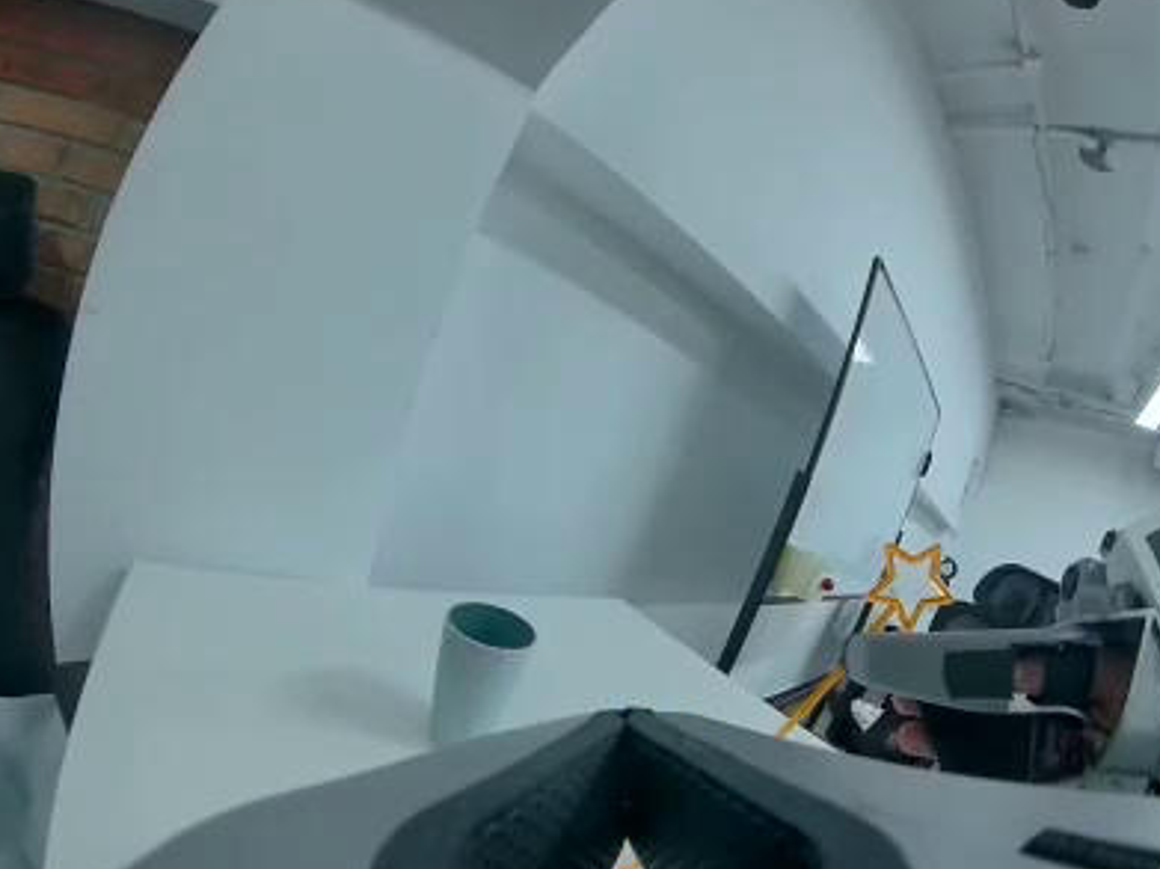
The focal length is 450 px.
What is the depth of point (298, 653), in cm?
37.6
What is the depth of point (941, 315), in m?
1.865
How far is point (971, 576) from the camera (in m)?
3.679
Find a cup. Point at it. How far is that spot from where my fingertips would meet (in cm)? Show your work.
Where the fingertips would meet: pixel (643, 703), depth ≈ 11.0 cm
Cup: pixel (485, 671), depth ≈ 33.3 cm
Forward = object depth - fingertip depth = 33.3 - 11.0 = 22.3 cm
Right of the fingertips ≈ -10.8 cm
Down from the fingertips ≈ 8.4 cm
Straight-line distance = sqrt(forward^2 + right^2 + down^2) = sqrt(22.3^2 + (-10.8)^2 + 8.4^2) = 26.2 cm
